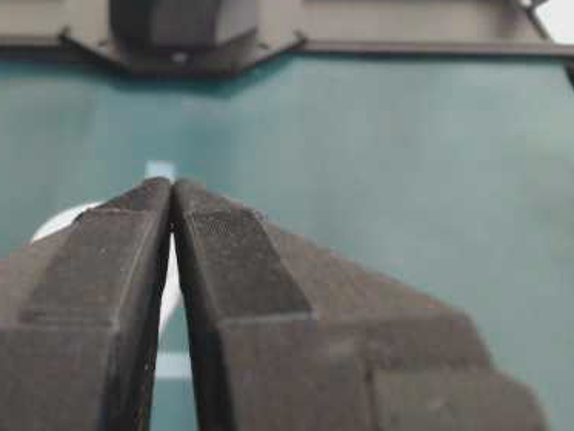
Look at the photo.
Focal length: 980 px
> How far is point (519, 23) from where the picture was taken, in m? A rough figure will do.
Roughly 0.85m.
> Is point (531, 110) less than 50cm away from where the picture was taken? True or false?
False.
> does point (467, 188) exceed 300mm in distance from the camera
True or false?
True.
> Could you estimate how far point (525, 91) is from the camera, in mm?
Roughly 741mm.
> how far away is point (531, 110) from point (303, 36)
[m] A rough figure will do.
Roughly 0.18m.
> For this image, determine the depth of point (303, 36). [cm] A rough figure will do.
Roughly 78cm.
